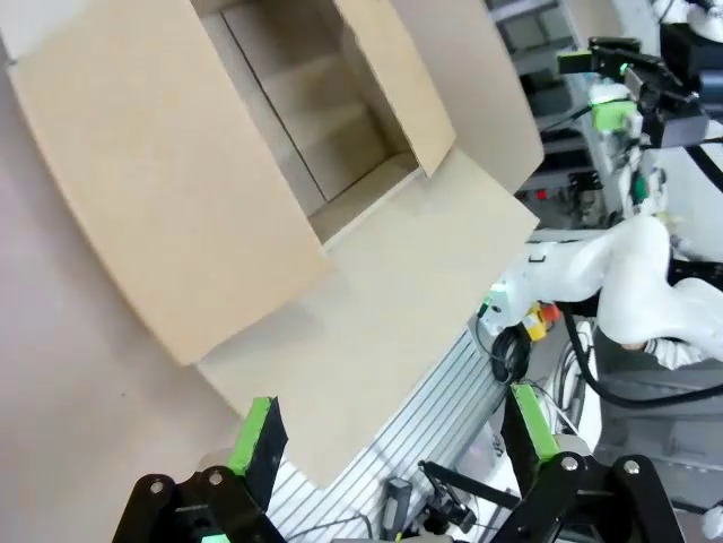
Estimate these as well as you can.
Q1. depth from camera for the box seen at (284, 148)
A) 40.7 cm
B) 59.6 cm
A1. A

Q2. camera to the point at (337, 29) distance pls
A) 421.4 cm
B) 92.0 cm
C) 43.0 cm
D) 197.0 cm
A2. C

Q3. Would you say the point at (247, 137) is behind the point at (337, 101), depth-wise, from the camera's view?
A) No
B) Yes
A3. A

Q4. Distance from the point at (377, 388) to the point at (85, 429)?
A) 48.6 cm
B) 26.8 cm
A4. B

